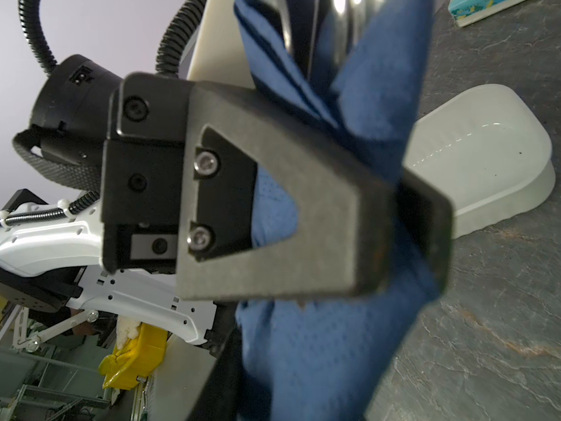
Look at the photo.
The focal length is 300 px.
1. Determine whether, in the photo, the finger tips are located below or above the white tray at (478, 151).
below
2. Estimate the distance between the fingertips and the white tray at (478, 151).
43.9 centimetres
